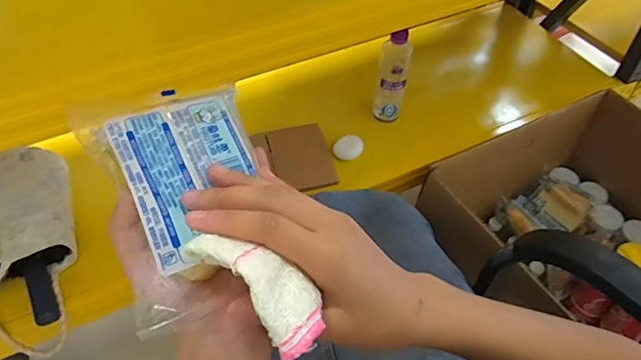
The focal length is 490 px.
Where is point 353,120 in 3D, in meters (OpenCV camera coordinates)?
(0.079, -0.140, 1.152)

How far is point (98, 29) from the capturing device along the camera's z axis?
716 mm

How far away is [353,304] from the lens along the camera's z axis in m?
0.274

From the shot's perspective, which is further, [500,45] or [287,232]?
[500,45]

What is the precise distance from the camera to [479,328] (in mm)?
307

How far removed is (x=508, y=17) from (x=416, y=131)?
15.67 inches

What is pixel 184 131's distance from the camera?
1.025ft

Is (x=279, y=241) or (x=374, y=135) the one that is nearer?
(x=279, y=241)

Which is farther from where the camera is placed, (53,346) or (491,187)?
(491,187)

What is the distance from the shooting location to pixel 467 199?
1.083 metres

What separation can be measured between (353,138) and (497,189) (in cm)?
36.2

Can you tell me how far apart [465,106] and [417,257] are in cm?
57.0

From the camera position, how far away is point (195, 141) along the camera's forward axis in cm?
31.2

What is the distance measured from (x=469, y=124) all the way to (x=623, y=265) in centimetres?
62.0

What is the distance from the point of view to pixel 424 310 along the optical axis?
294mm

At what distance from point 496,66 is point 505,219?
1.200 ft

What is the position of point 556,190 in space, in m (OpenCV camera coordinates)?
(0.508, 0.023, 1.044)

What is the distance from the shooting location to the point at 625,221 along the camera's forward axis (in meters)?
1.018

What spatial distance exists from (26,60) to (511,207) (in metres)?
0.906

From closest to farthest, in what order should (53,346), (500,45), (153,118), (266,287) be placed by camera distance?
(266,287), (153,118), (53,346), (500,45)

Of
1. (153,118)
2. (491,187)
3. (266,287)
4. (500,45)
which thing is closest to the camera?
(266,287)

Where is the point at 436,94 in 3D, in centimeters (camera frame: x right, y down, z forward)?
(26.8, -19.8, 112.0)

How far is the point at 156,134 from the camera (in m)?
0.305
